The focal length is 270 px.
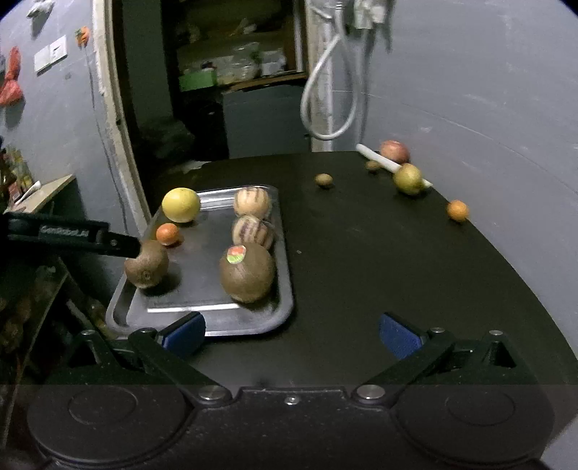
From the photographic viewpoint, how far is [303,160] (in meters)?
0.584

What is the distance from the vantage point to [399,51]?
45.5 cm

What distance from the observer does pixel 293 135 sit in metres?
1.195

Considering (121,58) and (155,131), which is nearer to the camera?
(121,58)

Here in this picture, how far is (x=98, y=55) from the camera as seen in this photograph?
54.4 cm

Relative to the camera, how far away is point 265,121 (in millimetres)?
1129

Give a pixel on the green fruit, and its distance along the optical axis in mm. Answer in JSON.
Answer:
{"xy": [408, 178], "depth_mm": 409}

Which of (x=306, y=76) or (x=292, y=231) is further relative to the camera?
(x=306, y=76)

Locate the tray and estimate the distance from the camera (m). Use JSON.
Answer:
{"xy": [285, 289], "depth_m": 0.267}

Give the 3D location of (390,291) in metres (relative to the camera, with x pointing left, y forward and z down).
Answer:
(-0.104, 0.272, 0.046)

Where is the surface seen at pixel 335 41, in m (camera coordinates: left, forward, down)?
(-0.124, 0.600, -0.591)

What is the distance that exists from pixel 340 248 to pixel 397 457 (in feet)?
1.006

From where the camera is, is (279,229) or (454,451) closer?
(454,451)

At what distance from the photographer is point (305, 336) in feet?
0.777

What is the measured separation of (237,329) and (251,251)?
0.259 feet

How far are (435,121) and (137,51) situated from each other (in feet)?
6.197

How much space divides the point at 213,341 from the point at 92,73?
0.968 metres

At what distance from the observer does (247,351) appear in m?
0.226

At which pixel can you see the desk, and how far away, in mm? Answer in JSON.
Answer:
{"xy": [361, 253], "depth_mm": 324}

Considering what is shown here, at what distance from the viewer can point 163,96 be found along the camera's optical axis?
1557 mm
